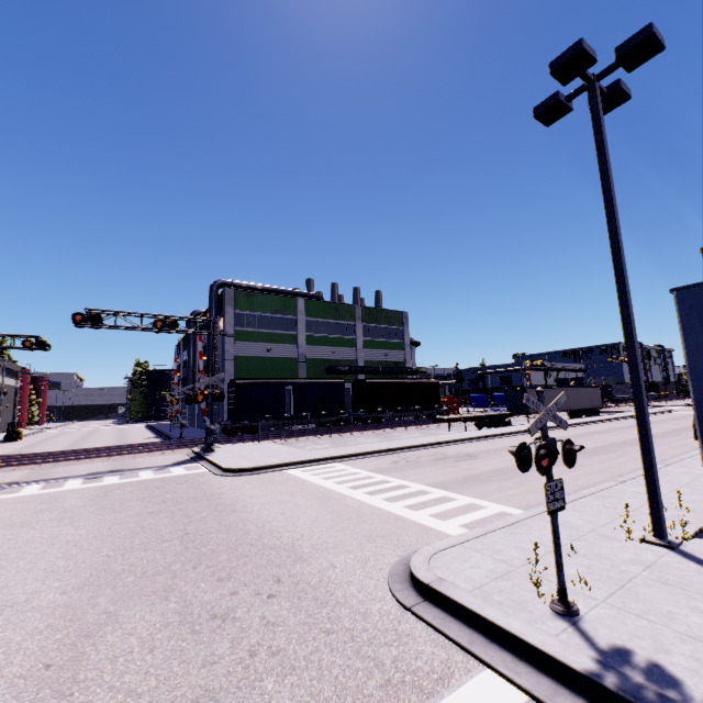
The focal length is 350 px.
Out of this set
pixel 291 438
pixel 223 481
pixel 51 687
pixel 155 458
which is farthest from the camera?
pixel 291 438

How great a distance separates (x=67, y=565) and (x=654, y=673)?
32.4ft

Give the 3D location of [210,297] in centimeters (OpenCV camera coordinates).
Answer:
(-1458, -562, 3631)

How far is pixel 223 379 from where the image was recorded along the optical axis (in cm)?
3512

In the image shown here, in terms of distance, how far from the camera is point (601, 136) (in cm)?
778

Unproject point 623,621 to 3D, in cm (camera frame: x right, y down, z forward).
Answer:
(346, 343, 447)

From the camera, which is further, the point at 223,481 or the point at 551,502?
the point at 223,481

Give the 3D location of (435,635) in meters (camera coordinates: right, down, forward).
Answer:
(1.13, 3.83, 4.74)

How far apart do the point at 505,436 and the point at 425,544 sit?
21.1 metres

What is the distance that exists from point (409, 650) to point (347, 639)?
826 mm

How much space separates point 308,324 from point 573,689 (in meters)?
38.8

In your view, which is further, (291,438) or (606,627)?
(291,438)

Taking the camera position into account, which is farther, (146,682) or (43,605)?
(43,605)

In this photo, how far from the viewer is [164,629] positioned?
5086 mm

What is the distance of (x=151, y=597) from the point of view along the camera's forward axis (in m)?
5.99

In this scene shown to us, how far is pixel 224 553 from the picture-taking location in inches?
301

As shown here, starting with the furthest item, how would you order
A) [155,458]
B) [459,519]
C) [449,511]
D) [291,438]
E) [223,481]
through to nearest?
1. [291,438]
2. [155,458]
3. [223,481]
4. [449,511]
5. [459,519]

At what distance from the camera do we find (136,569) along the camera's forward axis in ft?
23.1

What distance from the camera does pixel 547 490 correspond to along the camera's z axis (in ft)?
15.6

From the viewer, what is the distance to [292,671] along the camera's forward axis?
13.8 feet

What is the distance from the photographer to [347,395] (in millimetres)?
42938

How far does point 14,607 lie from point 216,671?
4263mm

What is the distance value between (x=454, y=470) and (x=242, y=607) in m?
11.5
